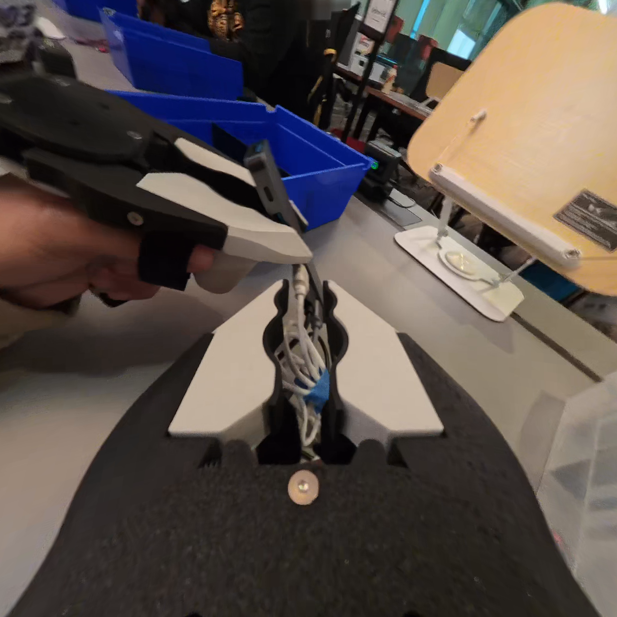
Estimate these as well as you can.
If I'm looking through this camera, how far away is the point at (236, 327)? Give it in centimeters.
Estimated at 9.7 centimeters.
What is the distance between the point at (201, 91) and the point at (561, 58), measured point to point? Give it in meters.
About 0.775 meters.
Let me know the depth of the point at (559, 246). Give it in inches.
11.4 inches or so.
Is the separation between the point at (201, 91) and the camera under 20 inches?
No
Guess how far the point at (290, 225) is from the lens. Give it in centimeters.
Estimated at 15.4 centimeters.
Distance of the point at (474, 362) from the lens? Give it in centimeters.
Its depth is about 32.3 centimeters.
